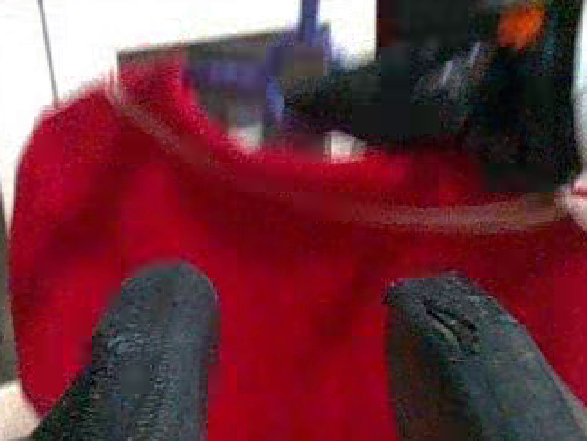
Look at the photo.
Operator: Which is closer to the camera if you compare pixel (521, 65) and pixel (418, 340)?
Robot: Pixel (418, 340), I think.
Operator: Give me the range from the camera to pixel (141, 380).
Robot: 6.9cm from the camera.
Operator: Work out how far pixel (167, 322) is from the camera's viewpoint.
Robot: Estimated at 7.9cm.
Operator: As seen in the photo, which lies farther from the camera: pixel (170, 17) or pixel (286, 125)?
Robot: Pixel (170, 17), it's more distant.
